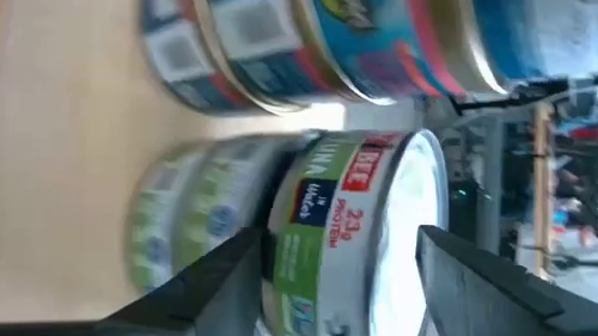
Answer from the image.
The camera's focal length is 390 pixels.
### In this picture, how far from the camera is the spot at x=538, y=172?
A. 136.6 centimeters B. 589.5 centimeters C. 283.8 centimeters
C

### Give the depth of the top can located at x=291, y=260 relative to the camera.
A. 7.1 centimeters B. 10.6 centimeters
B

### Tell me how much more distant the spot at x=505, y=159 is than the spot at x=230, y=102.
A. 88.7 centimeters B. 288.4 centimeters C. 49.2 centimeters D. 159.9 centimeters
B

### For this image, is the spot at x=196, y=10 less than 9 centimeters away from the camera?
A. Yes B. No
B

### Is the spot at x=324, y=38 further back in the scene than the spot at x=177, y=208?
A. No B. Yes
A

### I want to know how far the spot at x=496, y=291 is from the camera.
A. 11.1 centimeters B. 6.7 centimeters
B

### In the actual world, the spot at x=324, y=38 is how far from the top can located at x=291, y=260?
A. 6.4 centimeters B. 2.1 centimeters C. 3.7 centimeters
A

